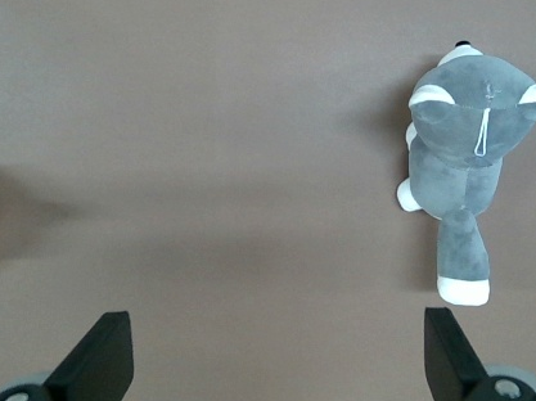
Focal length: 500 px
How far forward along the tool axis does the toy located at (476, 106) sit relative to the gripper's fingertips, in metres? 0.296
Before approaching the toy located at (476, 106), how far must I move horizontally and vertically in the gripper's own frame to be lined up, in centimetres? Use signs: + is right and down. +16.3, -5.4
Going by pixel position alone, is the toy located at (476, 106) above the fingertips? yes
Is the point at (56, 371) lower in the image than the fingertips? yes
